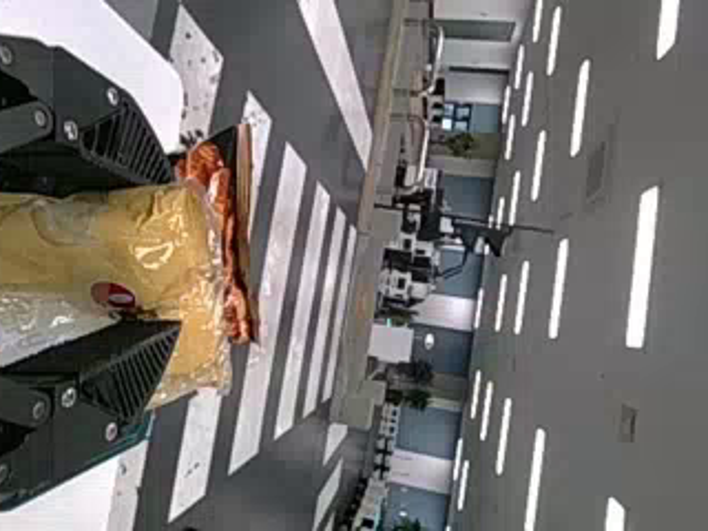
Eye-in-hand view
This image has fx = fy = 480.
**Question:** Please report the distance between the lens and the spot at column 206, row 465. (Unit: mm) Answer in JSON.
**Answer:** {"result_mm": 2697}

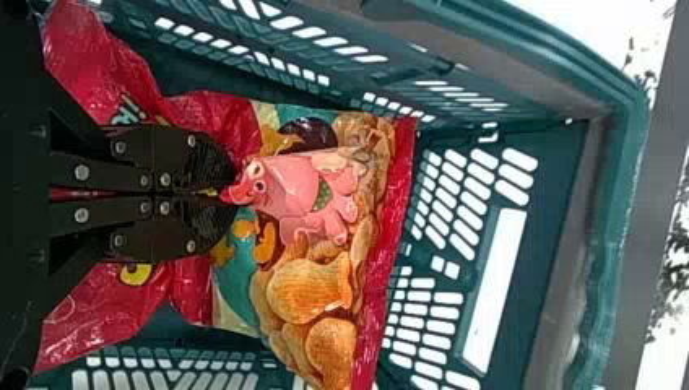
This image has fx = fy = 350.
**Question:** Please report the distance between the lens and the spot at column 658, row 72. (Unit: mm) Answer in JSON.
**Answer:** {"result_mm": 1561}

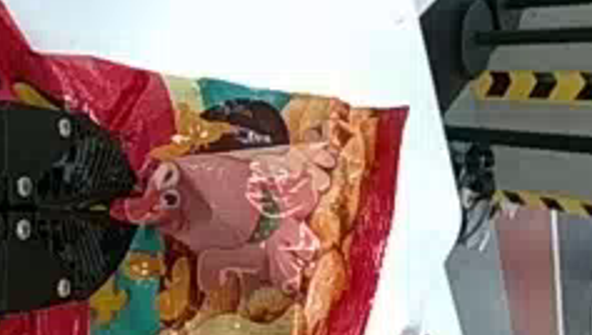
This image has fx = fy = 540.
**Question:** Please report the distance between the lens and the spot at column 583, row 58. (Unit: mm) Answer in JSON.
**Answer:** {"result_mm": 2371}

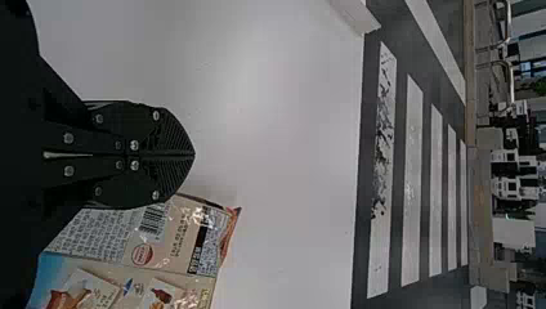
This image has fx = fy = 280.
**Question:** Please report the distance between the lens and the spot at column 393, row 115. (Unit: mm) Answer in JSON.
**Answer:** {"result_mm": 2738}

